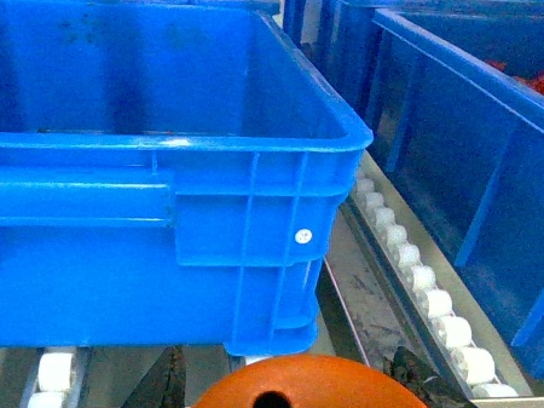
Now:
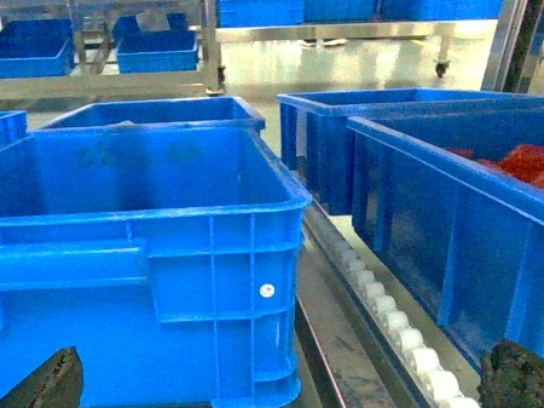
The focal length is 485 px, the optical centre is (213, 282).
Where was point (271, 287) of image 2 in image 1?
[308, 233]
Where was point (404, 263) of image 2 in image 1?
[419, 190]
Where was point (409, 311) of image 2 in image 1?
[420, 245]
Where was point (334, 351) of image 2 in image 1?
[352, 293]
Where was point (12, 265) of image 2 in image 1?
[8, 196]
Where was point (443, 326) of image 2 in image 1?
[458, 266]
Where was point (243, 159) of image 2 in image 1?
[254, 52]
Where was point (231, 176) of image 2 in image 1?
[236, 70]
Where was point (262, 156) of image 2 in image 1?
[293, 60]
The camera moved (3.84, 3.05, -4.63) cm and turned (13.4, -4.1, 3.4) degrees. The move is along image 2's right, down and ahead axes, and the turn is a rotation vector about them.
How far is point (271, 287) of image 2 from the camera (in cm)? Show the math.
Same point in image 1: (308, 233)
Lens distortion: small
With the camera's turn undone = (308, 233) rotated by (-13.4, 4.1, -3.4) degrees = (345, 340)
Shift in x = 345 - 271 = 74 px
Pixels from centre = 345 - 213 = 132 px
Depth = (focal length * move right - pixels from centre * move ahead) / shift = (485 * 3.84 - 132 * (-4.63)) / 74 = (1862.4 - (-611.16)) / 74 = 2473.56 / 74 = 33.4 cm
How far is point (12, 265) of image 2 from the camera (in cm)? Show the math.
Same point in image 1: (8, 196)
Lens distortion: small
With the camera's turn undone = (8, 196) rotated by (-13.4, 4.1, -3.4) degrees = (49, 322)
Shift in y = 322 - 265 = 57 px
Pixels from centre = 322 - 282 = 40 px
Depth = (focal length * move down - pixels from centre * move ahead) / shift = (485 * 3.05 - 40 * (-4.63)) / 57 = (1479.25 - (-185.2)) / 57 = 1664.45 / 57 = 29.2 cm
